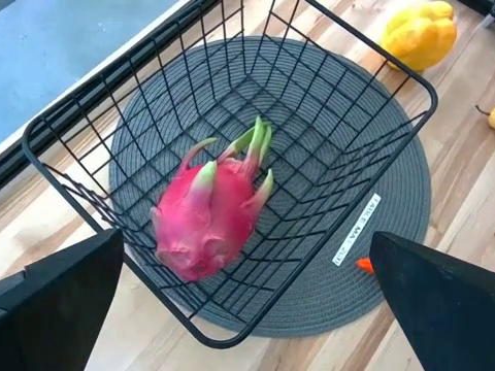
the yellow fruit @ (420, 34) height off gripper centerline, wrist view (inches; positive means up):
4
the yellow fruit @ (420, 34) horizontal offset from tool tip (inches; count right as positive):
9
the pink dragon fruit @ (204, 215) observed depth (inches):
11
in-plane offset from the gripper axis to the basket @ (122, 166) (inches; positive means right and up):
[-5, -2]
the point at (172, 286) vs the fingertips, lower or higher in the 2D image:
lower
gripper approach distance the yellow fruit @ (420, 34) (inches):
13
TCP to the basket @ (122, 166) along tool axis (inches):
11
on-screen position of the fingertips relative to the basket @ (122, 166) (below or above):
below
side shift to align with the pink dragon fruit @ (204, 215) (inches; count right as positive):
-1
